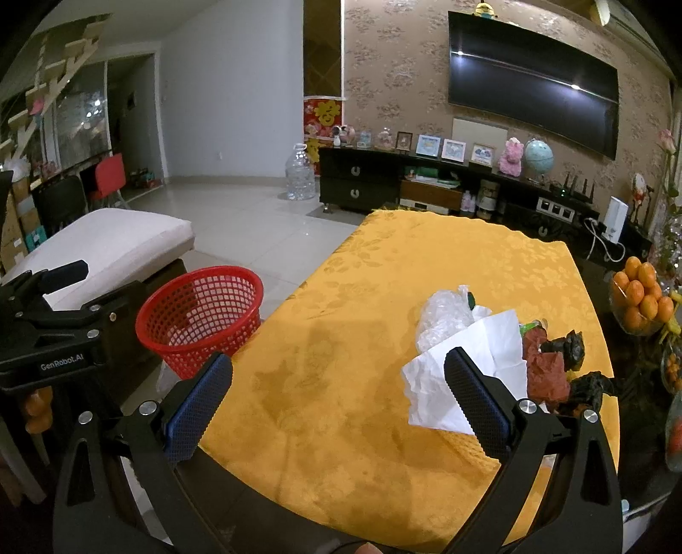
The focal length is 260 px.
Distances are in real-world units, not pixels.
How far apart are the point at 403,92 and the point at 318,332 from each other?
5.845ft

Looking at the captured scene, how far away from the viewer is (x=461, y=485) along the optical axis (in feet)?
0.52

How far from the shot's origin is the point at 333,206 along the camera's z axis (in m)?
1.74

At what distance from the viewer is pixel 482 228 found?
1.955ft

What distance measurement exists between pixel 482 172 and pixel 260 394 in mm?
1366

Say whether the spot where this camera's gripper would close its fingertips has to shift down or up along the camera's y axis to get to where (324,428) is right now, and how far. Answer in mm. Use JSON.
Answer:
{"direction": "down", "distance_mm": 98}

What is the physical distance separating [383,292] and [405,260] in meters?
0.11

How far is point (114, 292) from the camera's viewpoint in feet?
0.37

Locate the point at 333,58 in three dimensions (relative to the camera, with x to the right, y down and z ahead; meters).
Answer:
(-0.043, -1.622, 1.410)

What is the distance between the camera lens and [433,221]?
23.89 inches

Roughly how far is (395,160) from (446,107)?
60.9 centimetres

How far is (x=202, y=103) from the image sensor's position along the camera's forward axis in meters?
2.10

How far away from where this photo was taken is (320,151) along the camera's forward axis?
1449mm

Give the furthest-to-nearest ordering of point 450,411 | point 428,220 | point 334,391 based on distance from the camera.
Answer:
1. point 428,220
2. point 334,391
3. point 450,411

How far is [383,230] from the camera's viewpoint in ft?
1.83

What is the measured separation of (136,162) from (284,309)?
4678 mm

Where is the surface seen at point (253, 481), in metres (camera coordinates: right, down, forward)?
(-0.072, 0.168, 0.165)

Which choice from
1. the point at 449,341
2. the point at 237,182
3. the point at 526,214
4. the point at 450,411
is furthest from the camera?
the point at 237,182

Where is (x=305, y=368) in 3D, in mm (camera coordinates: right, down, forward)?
(-37, 94, 271)

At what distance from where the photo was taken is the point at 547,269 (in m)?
0.45

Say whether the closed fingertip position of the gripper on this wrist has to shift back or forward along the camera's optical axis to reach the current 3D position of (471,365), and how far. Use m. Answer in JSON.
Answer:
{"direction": "back", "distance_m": 0.040}

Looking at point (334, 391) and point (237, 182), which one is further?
point (237, 182)

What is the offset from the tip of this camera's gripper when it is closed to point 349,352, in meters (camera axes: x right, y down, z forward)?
(0.010, 0.044, 0.162)

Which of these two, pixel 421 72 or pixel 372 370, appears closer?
pixel 372 370

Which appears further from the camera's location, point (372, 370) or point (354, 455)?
point (372, 370)

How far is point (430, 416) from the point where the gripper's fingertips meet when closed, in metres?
0.12

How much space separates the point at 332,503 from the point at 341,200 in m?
1.57
